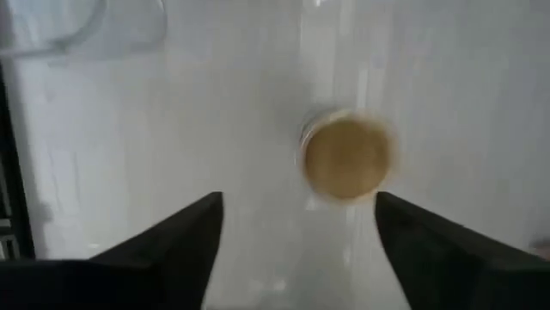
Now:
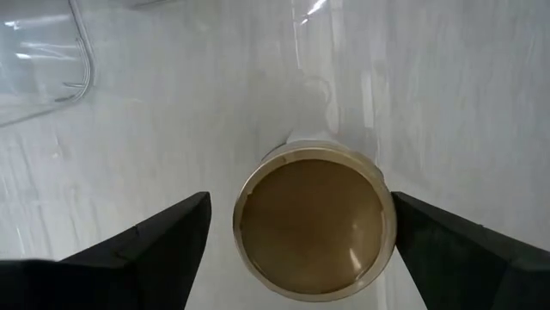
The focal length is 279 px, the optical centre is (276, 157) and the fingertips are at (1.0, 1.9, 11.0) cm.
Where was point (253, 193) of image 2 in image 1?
[313, 138]
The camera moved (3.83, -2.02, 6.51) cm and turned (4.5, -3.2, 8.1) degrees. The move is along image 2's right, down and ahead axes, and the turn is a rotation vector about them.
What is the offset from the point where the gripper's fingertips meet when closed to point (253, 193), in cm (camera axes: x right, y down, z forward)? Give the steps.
Same point in image 1: (313, 138)
Lens distortion: small
With the camera's turn undone = (313, 138) rotated by (-4.5, 3.2, -8.1) degrees = (327, 154)
Shift in x = 327 - 253 = 74 px
Pixels from centre = 327 - 276 = 51 px
Depth = (focal length * move right - pixels from centre * move ahead) / shift = (279 * 3.83 - 51 * 6.51) / 74 = (1068.57 - 332.01) / 74 = 736.56 / 74 = 10.0 cm
Right of the camera = (x - centre x) * depth / focal length = (253 - 276) * 10.0 / 279 = -0.8 cm
Down from the camera = (y - centre y) * depth / focal length = (193 - 157) * 10.0 / 279 = 1.3 cm
Offset = (right, down, depth) - fingertips = (-0.8, 1.3, 10.0) - (1.0, 1.9, 11.0) = (-1.8, -0.6, -1.0) cm
Between the fingers? yes
